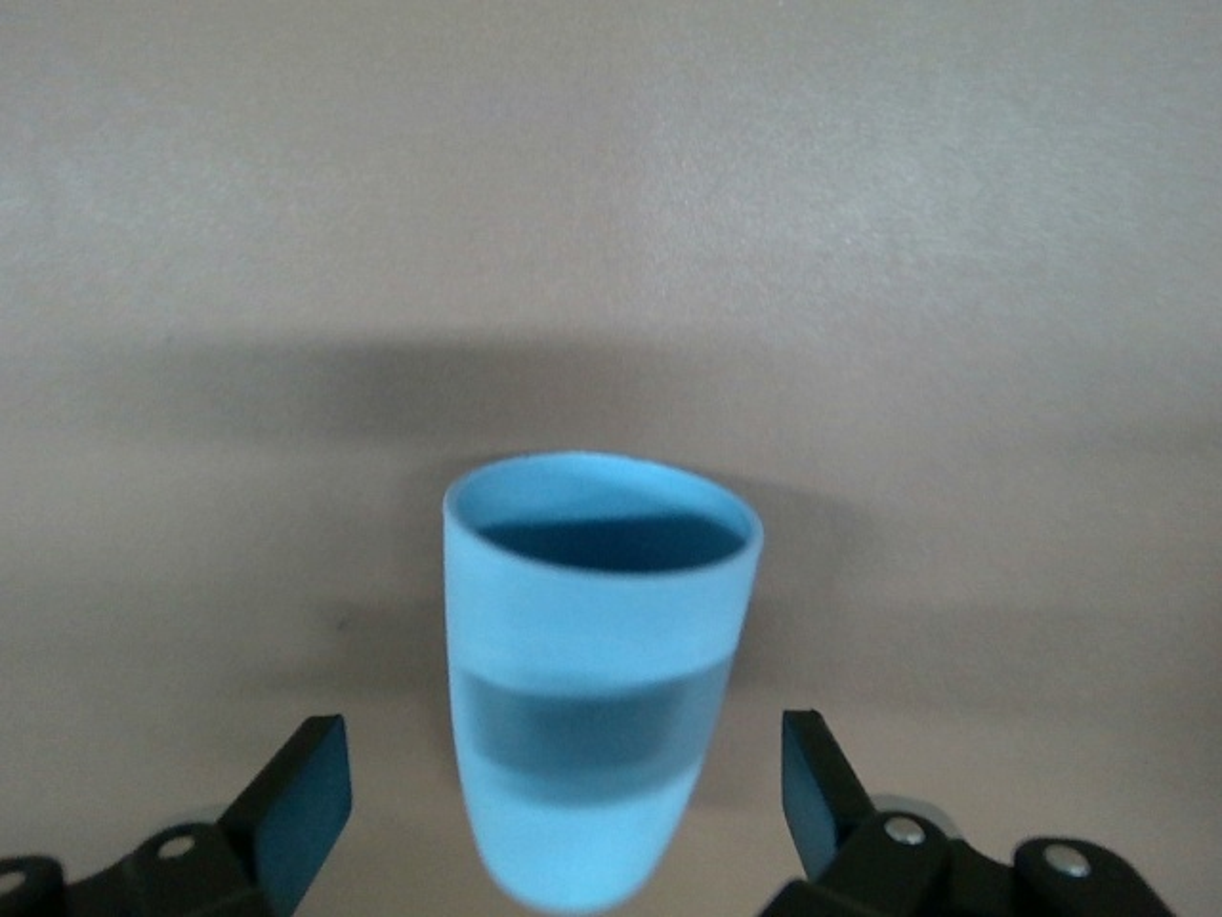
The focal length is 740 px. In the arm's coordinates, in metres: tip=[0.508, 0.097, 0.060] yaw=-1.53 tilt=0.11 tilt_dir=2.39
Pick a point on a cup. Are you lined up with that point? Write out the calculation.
Cup: at (598, 650)
Where the gripper would land: (566, 730)
Gap right in the image ≈ 0.008 m
Gap up in the image ≈ 0.021 m
Image right, in the arm's axes = (cos(yaw), sin(yaw)) = (cos(-1.53), sin(-1.53)) = (0.041, -0.999)
Image up, in the arm's axes = (-sin(yaw), cos(yaw)) = (0.999, 0.041)
Move = gap right × image right + gap up × image up = 0.008 × (0.041, -0.999) + 0.021 × (0.999, 0.041) = (0.021, -0.007) m
Target = tip + move = (0.508, 0.097) + (0.021, -0.007) = (0.529, 0.090) m
Length of the move = √(0.021² + (-0.007)²) = 0.022 m
Lined up (within 0.02 m)? 0.022 ≥ 0.02, so no
